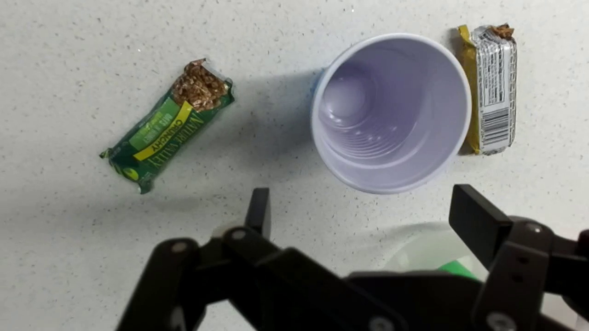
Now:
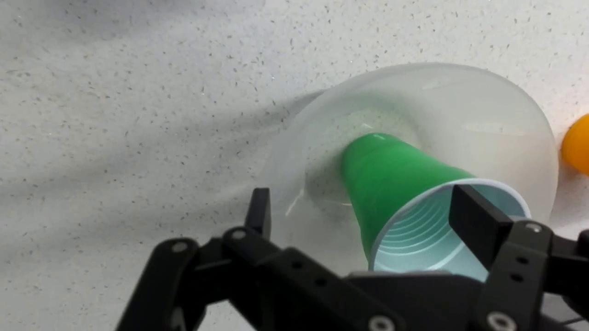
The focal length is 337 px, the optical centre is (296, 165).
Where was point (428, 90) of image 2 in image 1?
hidden
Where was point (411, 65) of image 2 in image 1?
hidden
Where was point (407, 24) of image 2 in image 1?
hidden
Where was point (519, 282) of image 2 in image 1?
on the gripper
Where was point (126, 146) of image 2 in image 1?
hidden
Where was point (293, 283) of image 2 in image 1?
on the gripper
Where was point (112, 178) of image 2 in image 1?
hidden
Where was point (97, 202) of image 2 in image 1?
hidden
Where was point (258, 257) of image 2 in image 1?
on the gripper
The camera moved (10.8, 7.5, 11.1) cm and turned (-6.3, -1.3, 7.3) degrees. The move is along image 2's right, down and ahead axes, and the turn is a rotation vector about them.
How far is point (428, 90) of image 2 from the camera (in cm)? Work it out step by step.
In image 1: hidden, so can't triangulate
Estimated depth ≈ 26.9 cm
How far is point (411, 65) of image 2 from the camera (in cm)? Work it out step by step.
In image 1: hidden, so can't triangulate
Estimated depth ≈ 26.0 cm
